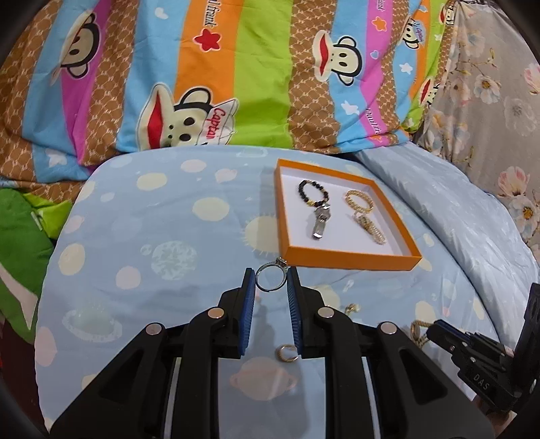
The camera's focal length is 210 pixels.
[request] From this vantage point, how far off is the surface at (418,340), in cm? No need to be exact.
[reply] around 17 cm
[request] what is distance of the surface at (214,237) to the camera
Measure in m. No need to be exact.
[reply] around 0.23 m
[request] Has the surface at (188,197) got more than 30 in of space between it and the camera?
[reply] no
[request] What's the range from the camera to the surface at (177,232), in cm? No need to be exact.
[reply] around 22 cm
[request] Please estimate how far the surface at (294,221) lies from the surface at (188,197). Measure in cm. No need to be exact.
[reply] around 15 cm
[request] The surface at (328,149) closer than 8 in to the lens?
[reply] no
